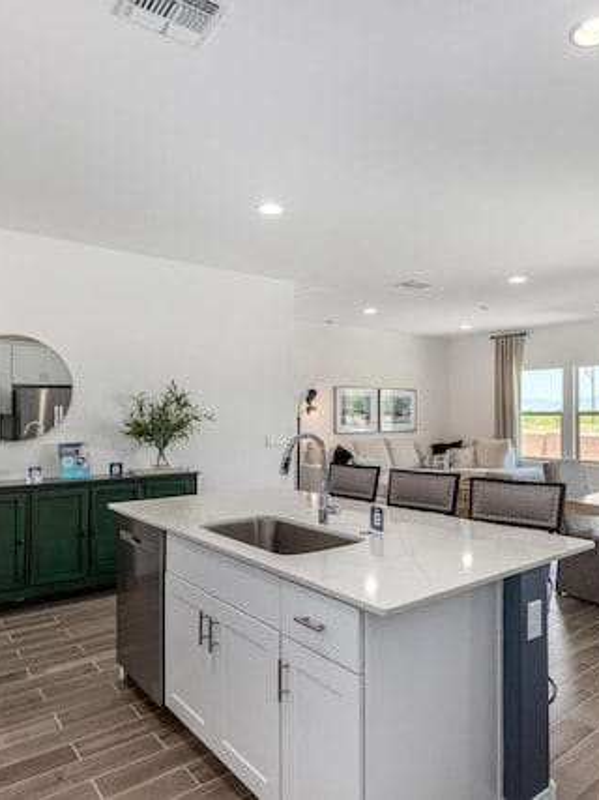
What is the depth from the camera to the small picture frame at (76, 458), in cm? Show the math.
Edges: (74, 441), (74, 479)
True span across the line of sight ~ 27.6 cm
Span in the image = 479 - 441 = 38 px
Focal length ~ 580 px
Distance = focal length * true span / span in the image = 580 * 27.6 / 38 = 421.3 cm
